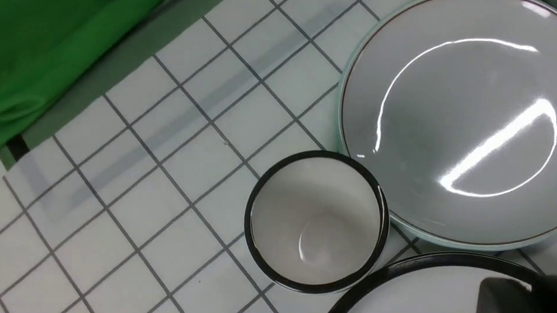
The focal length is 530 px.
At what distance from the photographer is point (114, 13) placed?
0.410 m

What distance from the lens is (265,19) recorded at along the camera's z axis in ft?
1.330

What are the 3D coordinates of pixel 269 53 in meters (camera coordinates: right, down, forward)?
(-0.006, -0.076, 0.396)

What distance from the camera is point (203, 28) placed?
41.2cm

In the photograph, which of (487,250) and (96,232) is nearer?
(487,250)

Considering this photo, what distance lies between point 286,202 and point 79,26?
22.2 centimetres

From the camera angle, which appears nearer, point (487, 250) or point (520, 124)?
point (487, 250)

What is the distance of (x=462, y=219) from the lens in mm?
321

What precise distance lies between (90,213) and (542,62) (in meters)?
0.327

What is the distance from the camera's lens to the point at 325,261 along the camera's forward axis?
0.332 m

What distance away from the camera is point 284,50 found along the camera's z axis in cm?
39.5

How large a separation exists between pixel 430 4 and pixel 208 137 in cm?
18.1

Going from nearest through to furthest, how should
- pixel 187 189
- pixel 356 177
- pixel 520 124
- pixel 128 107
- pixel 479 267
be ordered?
pixel 356 177
pixel 479 267
pixel 520 124
pixel 187 189
pixel 128 107

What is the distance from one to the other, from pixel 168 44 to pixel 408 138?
0.195 meters

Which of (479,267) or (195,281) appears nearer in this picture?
(479,267)

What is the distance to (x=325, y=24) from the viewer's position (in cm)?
39.6

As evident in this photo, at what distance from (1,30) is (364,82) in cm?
25.0

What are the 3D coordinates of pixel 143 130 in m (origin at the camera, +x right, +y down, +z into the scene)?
(-0.098, -0.018, 0.395)

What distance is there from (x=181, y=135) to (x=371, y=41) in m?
0.151

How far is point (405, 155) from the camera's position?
34.7 cm

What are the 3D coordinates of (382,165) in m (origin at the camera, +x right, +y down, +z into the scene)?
(0.069, 0.006, 0.344)

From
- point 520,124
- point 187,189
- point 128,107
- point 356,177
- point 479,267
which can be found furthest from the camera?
point 128,107

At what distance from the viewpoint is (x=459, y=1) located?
0.362 meters
